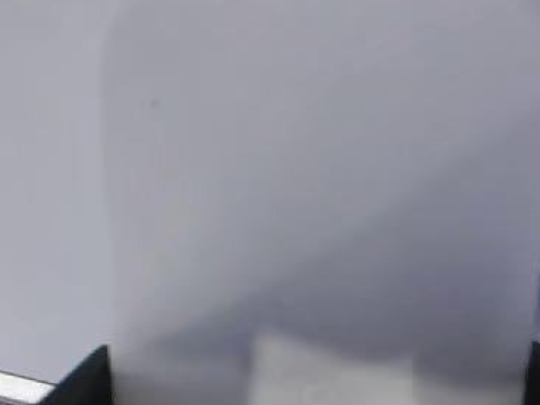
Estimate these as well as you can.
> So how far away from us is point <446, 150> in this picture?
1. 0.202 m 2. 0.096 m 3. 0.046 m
2. 0.096 m
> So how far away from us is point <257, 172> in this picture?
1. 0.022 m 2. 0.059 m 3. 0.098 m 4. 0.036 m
3. 0.098 m
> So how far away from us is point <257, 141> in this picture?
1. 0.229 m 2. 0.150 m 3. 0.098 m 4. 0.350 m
3. 0.098 m
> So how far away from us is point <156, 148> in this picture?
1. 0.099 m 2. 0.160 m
1. 0.099 m
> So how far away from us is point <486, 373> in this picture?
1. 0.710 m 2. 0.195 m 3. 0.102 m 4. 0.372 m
3. 0.102 m
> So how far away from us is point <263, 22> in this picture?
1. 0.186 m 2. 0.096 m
2. 0.096 m
